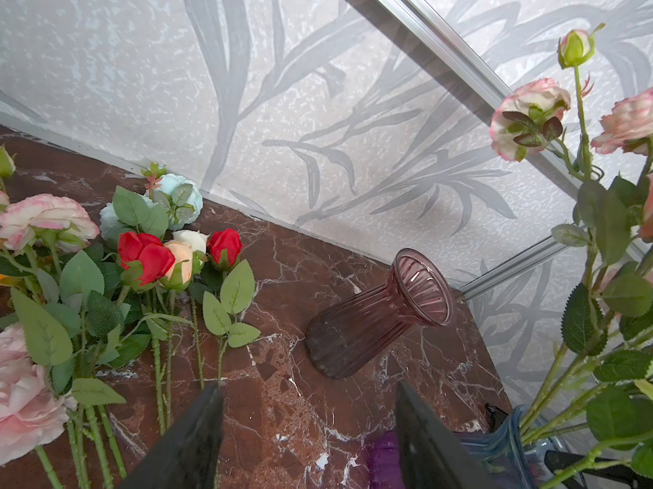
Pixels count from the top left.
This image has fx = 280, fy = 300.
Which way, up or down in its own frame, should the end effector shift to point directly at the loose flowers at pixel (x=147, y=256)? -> down
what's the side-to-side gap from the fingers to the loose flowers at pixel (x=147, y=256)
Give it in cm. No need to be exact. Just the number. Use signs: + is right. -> -17
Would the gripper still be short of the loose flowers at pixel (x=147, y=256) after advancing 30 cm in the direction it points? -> No.
